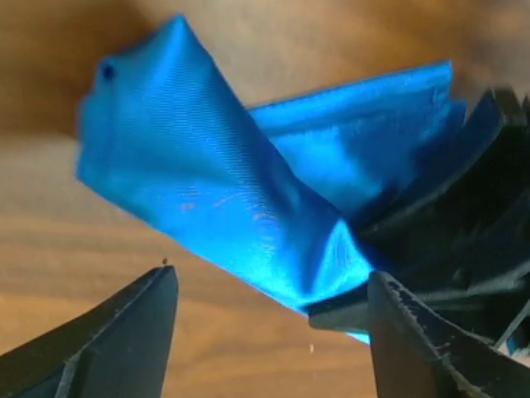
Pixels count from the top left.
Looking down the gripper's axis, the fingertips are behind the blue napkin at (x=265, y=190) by 4.0cm.
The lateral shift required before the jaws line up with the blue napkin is 0.3cm left.
